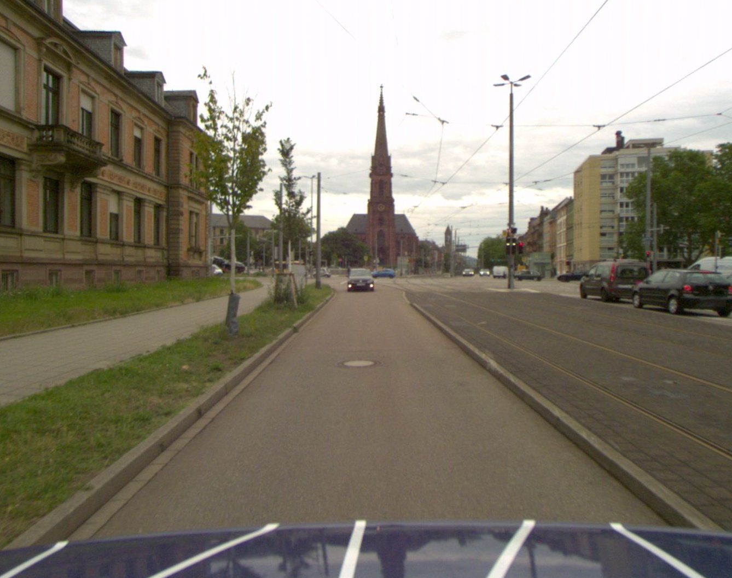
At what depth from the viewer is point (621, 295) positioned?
66.6 ft

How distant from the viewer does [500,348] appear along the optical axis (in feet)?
30.7

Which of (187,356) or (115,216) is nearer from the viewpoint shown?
(187,356)

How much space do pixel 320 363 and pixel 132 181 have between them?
22.8 metres

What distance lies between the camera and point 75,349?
29.9 ft

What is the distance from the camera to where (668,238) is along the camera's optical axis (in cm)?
7543

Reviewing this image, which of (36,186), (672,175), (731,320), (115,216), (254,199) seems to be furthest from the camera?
(672,175)

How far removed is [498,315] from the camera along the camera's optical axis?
52.6 ft

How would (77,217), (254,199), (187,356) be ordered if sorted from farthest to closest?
(77,217) → (254,199) → (187,356)

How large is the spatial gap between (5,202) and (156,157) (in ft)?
44.9

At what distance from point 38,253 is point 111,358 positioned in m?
13.9

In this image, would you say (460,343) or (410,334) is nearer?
(460,343)

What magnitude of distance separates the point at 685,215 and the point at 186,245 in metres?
69.3

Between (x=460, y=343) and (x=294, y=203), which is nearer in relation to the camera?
(x=460, y=343)

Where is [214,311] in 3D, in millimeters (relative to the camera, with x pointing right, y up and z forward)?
(-5085, -765, 16622)

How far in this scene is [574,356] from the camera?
855 cm

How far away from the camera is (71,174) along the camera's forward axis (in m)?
21.2

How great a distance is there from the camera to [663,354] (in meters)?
8.78

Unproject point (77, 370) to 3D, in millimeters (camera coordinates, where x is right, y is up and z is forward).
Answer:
(-4305, -1209, 7405)

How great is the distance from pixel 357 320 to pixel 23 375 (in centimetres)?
947

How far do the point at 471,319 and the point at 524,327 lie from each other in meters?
2.16

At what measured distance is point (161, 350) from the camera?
30.9ft

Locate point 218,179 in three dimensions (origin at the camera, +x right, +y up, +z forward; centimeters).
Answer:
(-279, 206, 923)
